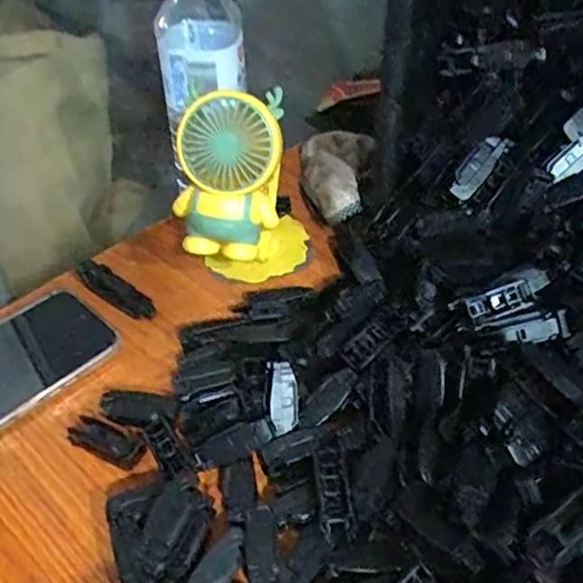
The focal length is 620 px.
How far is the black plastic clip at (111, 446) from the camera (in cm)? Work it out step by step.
Edge pixels: (69, 427), (140, 460)
True size ≈ 4.7 cm
Size in pixels = √((140 - 69)² + (460 - 427)²) = 78 px
Depth = focal length × true size / size in pixels = 620 × 4.7 / 78 = 37.4 cm
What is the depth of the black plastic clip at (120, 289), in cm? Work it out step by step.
Edge pixels: (78, 263), (152, 318)
True size ≈ 6.9 cm
Size in pixels = √((152 - 78)² + (318 - 263)²) = 92 px
Depth = focal length × true size / size in pixels = 620 × 6.9 / 92 = 46.5 cm
